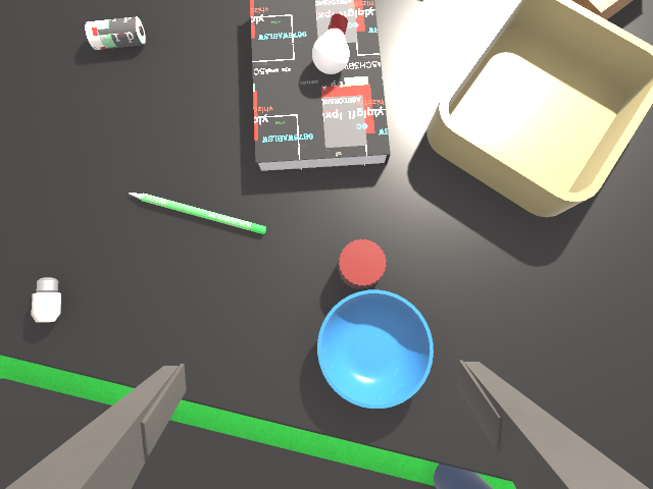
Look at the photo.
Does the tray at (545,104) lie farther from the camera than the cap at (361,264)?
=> Yes
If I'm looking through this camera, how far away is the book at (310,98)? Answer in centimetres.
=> 40.8 centimetres
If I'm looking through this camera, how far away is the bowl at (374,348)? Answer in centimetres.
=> 38.2 centimetres
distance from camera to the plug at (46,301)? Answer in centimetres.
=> 37.6 centimetres
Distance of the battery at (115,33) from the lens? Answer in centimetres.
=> 42.8 centimetres
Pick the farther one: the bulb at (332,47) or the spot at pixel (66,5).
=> The spot at pixel (66,5)
